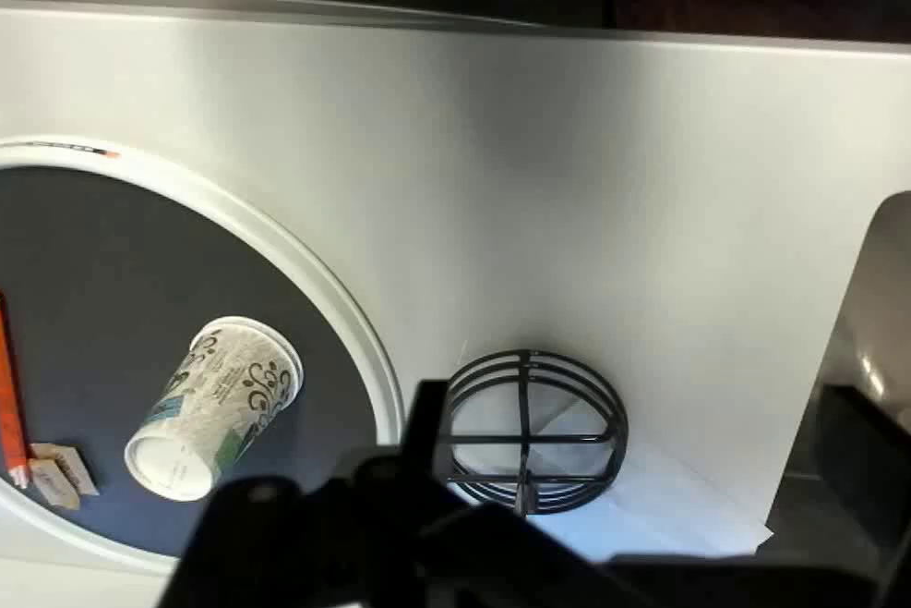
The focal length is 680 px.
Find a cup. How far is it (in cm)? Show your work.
Pixel: (218, 406)
Edges: (139, 483), (277, 332)
Span in the image = √((277 - 139)² + (483 - 332)²) = 205 px
Actual span ≈ 14.4 cm
Distance = focal length × actual span / span in the image = 680 × 14.4 / 205 = 47.8 cm
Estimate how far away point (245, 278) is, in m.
0.511
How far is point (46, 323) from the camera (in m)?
0.562
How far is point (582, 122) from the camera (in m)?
0.438
